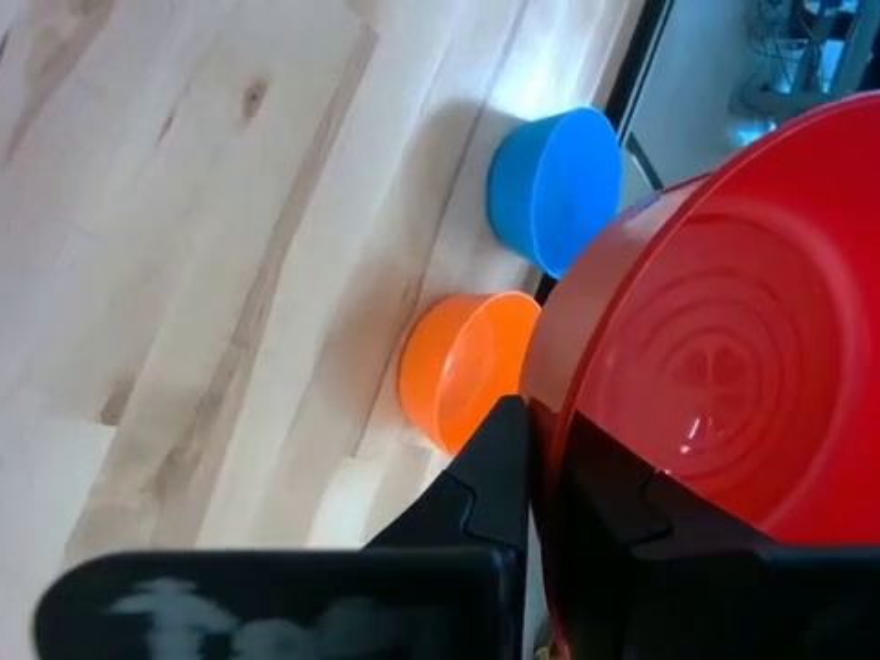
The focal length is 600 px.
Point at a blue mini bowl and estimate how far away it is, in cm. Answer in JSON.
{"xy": [552, 198], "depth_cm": 45.4}
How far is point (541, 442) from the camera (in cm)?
9.2
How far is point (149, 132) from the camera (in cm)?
23.7
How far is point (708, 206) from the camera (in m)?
0.120
